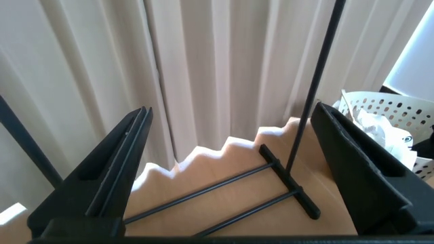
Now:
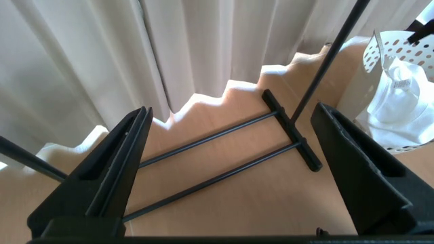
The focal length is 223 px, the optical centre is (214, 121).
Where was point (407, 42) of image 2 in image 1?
[374, 100]
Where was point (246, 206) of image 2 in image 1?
out of view
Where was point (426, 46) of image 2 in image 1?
[390, 103]
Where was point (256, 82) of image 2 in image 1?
[253, 140]
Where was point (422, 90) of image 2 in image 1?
[386, 133]
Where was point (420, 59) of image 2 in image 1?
[389, 114]
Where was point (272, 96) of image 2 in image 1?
[268, 149]
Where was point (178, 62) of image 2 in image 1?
[184, 118]
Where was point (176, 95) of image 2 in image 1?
[182, 148]
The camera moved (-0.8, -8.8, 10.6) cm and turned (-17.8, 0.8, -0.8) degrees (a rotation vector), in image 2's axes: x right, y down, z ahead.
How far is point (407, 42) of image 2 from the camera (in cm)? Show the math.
Same point in image 1: (374, 100)
Lens distortion: small
With the camera's turn undone = (374, 100) rotated by (17.8, -0.8, 0.8) degrees = (383, 29)
Parallax in x = 383 − 407 = -24 px
Pixels from centre = 383 − 214 = 169 px
Depth = (focal length × move right − pixels from centre × move ahead) ÷ parallax = (223 × (-0.8) − 169 × 10.6) ÷ (-24) = (-178.4 − 1791.4) ÷ (-24) = -1969.8 ÷ (-24) = 82.1 cm
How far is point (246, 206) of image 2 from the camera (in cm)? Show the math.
Same point in image 1: out of view, so can't triangulate
Depth ≈ 79.1 cm
